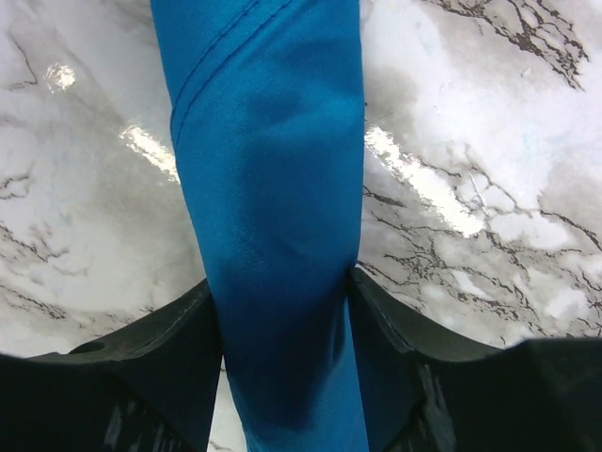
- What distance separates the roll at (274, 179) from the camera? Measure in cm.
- Around 10.7 cm.
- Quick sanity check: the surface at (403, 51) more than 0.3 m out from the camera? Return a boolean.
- False
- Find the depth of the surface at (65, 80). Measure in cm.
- Around 13.0 cm.
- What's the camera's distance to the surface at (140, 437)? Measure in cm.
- Around 7.0 cm.
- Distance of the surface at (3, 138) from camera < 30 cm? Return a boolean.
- True
